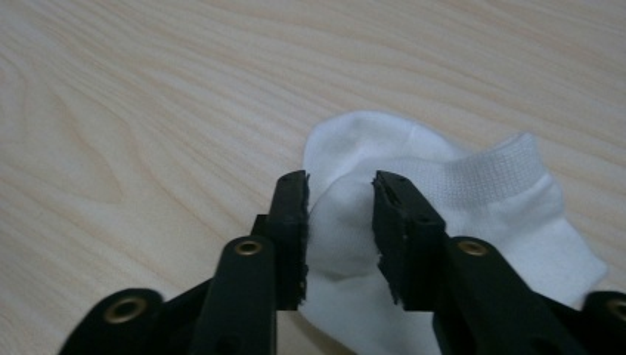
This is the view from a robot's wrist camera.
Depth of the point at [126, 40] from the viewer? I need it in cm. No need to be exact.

The depth is 16 centimetres.

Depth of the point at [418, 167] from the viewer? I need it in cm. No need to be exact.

10 centimetres.

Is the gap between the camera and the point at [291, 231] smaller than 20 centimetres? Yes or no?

Yes

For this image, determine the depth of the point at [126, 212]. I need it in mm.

Depth: 128 millimetres.

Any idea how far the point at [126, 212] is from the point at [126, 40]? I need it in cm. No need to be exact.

My estimate is 9 centimetres.

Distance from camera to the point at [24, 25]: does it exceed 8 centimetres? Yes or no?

Yes

